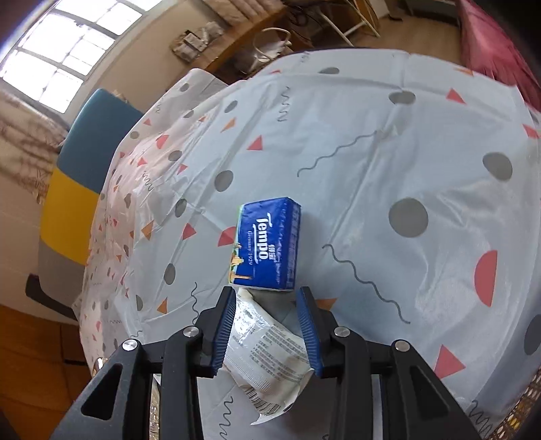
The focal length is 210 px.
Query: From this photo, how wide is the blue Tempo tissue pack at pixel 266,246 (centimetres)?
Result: 5 centimeters
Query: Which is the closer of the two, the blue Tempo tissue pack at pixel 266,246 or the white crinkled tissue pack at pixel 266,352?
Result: The white crinkled tissue pack
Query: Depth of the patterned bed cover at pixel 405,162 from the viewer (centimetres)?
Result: 13 centimeters
